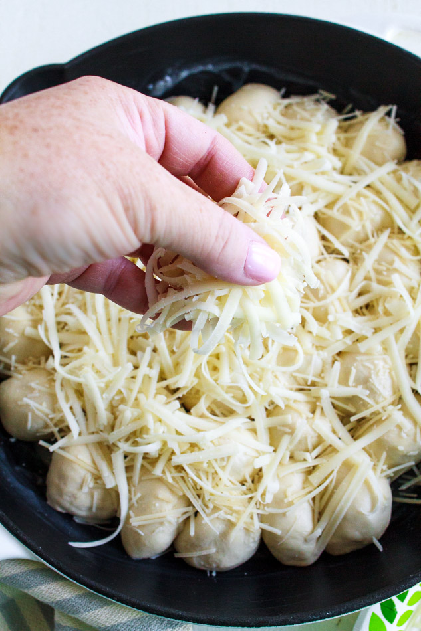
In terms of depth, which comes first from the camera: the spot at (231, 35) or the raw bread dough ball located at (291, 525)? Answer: raw bread dough ball located at (291, 525)
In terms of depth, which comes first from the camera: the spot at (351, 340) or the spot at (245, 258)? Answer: spot at (245, 258)
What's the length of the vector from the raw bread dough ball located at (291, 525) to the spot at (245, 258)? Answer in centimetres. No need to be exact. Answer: 14
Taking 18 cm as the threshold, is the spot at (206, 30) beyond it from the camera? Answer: yes
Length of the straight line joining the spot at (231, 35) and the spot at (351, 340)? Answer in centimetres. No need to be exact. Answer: 18
